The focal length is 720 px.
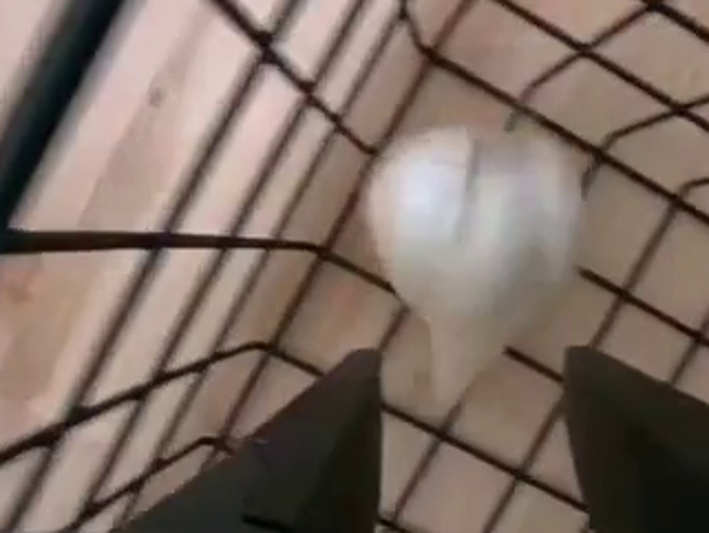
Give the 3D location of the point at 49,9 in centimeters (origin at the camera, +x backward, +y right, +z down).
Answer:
(-17.9, -7.4, -6.3)

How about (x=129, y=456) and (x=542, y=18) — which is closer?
(x=542, y=18)

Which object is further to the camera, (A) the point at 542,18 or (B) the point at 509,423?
(B) the point at 509,423

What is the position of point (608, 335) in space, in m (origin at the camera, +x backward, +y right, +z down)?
(-0.194, 0.070, 0.019)

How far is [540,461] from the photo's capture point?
197mm

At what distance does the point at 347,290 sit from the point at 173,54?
7.4 cm

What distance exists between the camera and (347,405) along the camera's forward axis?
8.3cm

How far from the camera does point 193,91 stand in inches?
7.20

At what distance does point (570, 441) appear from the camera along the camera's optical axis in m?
0.099

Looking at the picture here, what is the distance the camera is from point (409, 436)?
0.195 m

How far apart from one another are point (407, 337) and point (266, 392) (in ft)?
0.132

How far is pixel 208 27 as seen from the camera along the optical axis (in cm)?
18.1

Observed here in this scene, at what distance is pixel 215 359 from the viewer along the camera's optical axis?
0.173m

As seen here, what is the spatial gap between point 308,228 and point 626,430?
12.0 cm

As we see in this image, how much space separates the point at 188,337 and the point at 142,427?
0.027 meters

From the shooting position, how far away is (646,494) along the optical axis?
75 mm

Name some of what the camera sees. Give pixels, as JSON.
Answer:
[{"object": "white garlic bulb", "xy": [475, 253]}]
